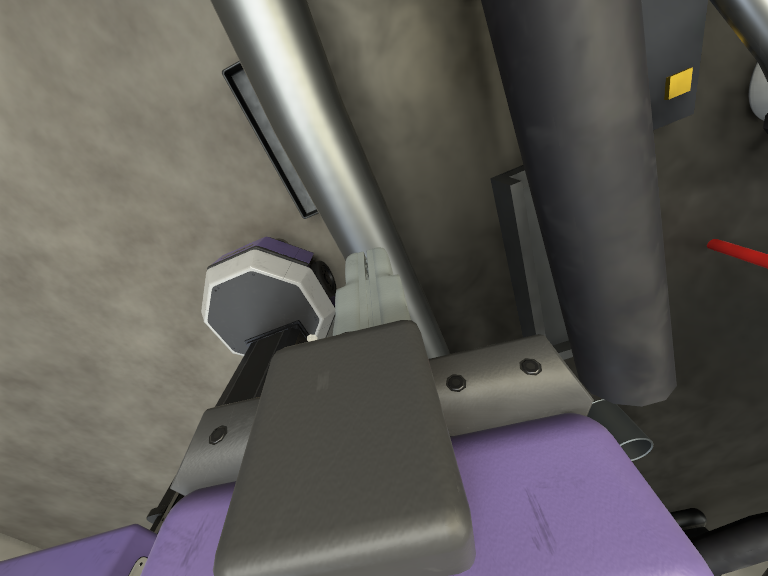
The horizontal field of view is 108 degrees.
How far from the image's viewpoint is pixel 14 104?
0.912 metres

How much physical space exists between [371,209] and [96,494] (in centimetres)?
320.6

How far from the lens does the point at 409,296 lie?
0.275 metres

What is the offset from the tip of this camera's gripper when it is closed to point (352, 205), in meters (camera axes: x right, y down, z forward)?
(-0.018, -0.057, 0.067)

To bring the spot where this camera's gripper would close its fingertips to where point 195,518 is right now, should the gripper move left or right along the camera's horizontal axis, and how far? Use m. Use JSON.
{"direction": "left", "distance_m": 0.031}

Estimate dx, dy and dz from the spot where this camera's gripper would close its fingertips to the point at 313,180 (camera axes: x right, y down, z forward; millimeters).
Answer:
(-48, -75, 60)

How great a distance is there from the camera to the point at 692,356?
0.407 metres

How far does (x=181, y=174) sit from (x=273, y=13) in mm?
1134

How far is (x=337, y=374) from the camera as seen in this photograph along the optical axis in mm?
49

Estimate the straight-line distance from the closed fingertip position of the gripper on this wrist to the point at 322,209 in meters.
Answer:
0.104

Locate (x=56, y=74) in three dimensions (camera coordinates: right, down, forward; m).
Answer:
(-1.037, -0.676, 0.880)

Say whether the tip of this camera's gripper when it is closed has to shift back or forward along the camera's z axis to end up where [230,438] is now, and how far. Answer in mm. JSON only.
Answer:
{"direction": "back", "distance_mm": 89}

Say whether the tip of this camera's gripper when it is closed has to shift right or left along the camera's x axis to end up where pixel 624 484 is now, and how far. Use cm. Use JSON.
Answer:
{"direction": "right", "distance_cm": 4.6}

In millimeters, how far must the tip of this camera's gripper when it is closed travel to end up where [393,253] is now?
100

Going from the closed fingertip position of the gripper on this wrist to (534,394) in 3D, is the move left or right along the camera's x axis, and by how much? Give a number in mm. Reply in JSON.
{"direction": "right", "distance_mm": 40}

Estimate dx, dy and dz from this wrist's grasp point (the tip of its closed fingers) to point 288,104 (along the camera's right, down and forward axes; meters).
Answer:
(-0.058, -0.116, 0.033)

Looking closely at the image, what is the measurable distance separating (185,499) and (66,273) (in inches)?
69.28

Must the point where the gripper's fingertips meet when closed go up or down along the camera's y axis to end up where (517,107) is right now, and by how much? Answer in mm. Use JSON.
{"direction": "up", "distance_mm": 103}

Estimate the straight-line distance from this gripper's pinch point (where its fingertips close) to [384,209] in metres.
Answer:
0.107

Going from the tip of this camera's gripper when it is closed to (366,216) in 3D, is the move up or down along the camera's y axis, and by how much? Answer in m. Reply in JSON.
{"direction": "up", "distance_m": 0.050}
